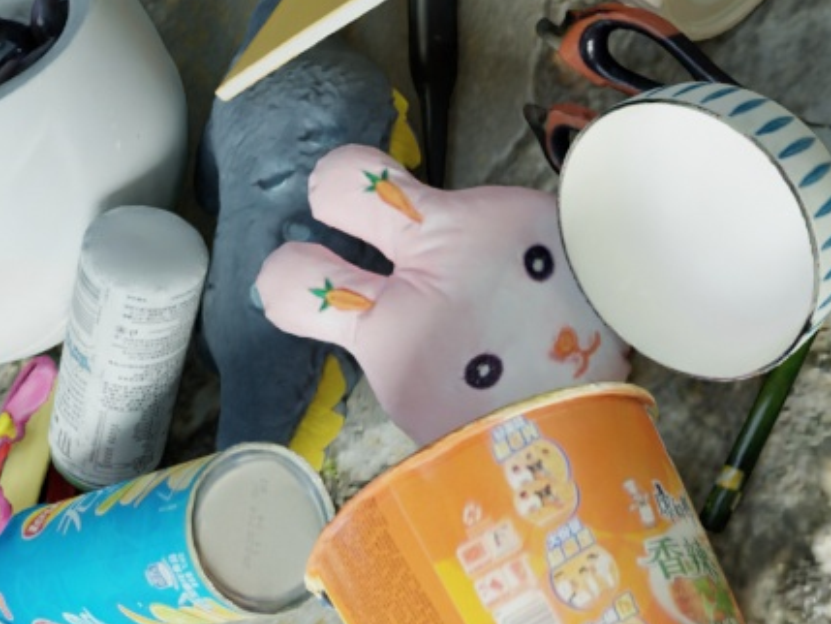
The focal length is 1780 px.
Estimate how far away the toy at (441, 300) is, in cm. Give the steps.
Edges: (259, 305), (591, 305)
Physical size ≈ 14.0 cm
Size in pixels = 591 − 259 = 332 px
Depth = focal length × physical size ÷ size in pixels = 1780 × 14.0 ÷ 332 = 75.1 cm
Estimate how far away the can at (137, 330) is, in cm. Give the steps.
Edges: (154, 206), (98, 488)
Physical size ≈ 13.6 cm
Size in pixels = √((154 − 98)² + (488 − 206)²) = 288 px
Depth = focal length × physical size ÷ size in pixels = 1780 × 13.6 ÷ 288 = 84.1 cm
